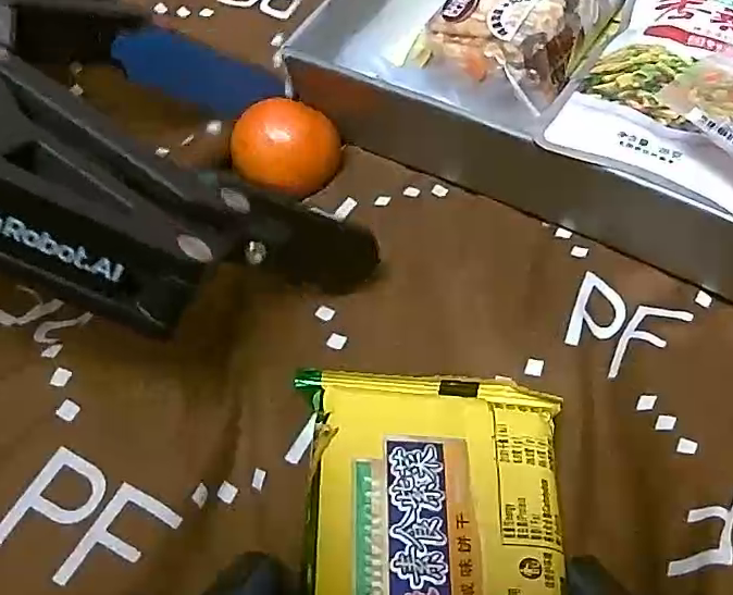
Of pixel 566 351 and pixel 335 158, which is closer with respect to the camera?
pixel 566 351

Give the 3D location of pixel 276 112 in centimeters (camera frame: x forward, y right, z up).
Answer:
(24.3, -2.8, 5.7)

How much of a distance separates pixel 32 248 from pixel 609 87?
0.503 feet

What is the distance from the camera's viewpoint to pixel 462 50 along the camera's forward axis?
0.233 meters

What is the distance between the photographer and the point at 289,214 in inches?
6.83

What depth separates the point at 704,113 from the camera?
0.650ft

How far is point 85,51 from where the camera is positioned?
0.218m

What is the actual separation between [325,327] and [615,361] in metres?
0.071

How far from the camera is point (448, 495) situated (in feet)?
0.466

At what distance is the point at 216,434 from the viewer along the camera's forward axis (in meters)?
0.177

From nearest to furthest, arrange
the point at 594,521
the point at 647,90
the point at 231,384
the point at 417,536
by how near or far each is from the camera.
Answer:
1. the point at 417,536
2. the point at 594,521
3. the point at 231,384
4. the point at 647,90

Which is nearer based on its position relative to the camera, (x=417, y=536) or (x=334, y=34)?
(x=417, y=536)

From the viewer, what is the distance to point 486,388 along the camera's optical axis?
167 millimetres

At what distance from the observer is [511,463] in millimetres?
151

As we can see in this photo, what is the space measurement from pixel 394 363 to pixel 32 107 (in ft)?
0.327

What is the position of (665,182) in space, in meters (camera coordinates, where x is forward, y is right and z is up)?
(0.183, 0.070, 0.029)

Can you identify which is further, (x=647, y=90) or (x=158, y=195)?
(x=647, y=90)

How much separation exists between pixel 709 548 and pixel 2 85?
0.163 m

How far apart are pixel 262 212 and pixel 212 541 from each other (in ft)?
0.226

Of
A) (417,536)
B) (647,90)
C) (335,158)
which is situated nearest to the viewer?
(417,536)

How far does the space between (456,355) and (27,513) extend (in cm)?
10.6

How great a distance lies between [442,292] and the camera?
0.683 feet

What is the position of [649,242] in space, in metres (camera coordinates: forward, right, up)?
(0.200, 0.072, 0.015)
